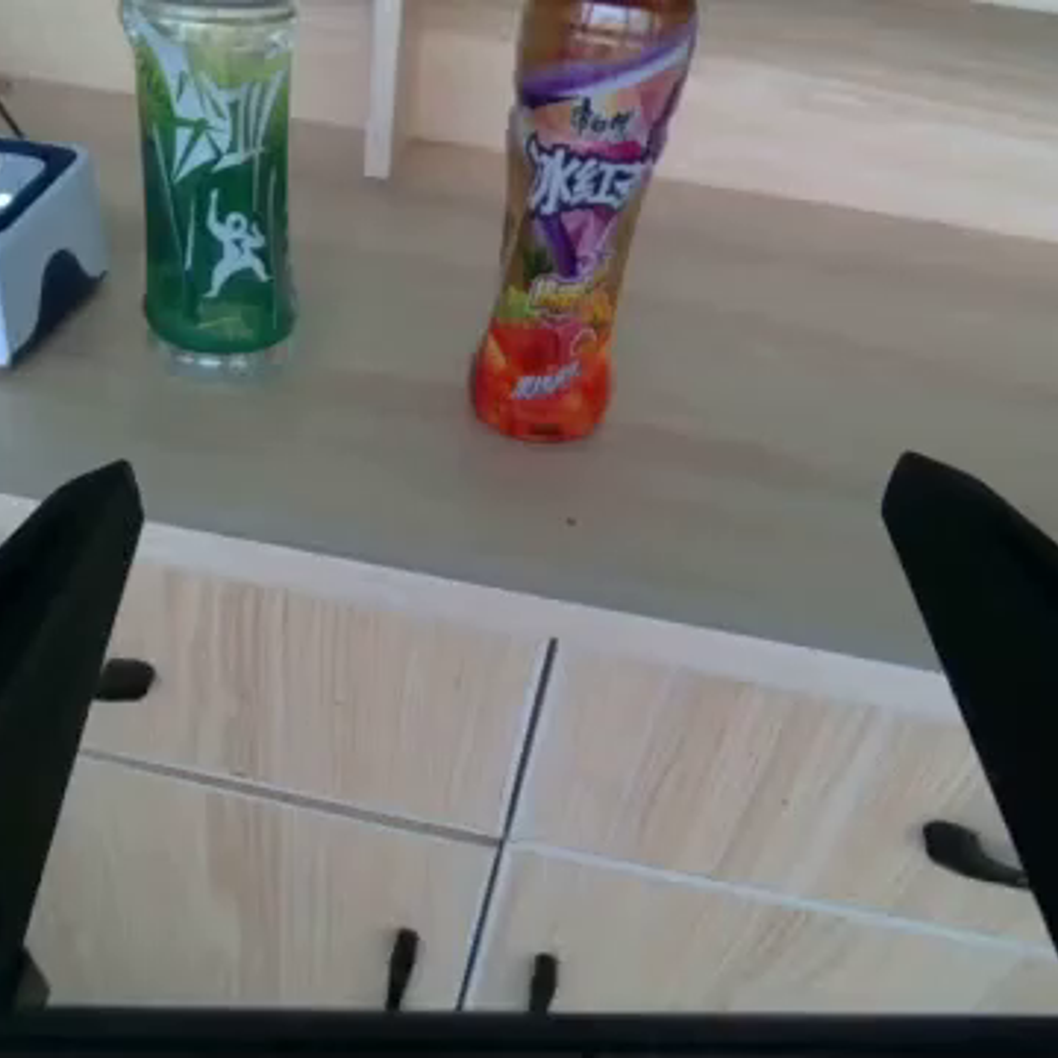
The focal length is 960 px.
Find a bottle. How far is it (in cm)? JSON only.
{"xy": [213, 45], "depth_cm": 35.1}
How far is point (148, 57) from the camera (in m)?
0.36
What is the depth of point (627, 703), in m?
0.38
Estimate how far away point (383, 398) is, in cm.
45.1
